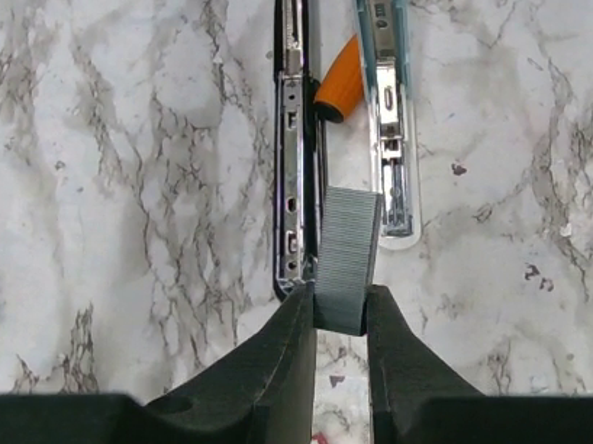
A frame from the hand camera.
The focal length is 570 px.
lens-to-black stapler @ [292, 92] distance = 36.7 centimeters
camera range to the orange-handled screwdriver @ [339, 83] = 36.1 centimeters
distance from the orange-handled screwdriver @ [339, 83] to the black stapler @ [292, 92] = 3.1 centimeters
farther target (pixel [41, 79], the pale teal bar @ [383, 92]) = Pixel [41, 79]
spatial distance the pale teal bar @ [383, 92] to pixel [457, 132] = 6.2 centimeters
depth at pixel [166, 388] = 36.8 centimeters
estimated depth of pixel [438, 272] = 34.5 centimeters
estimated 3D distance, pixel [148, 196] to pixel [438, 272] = 20.1 centimeters
